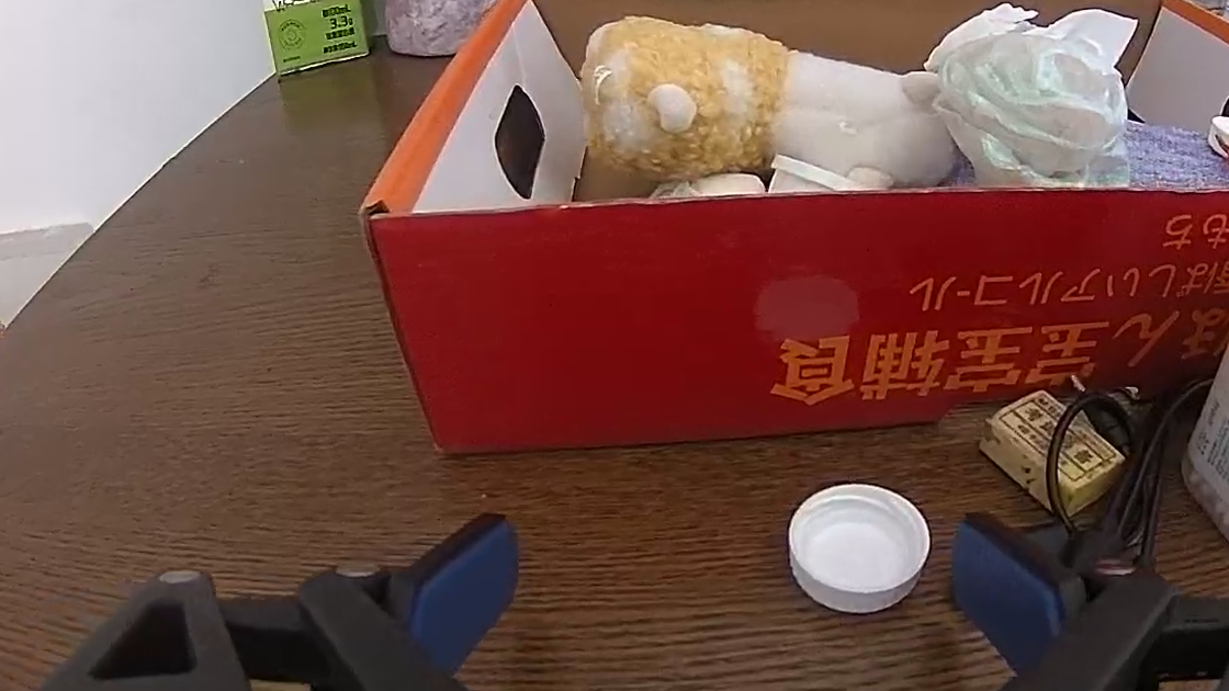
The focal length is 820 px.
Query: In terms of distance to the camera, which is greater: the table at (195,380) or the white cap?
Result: That would be the table.
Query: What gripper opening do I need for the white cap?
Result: I'd estimate 1.2 in.
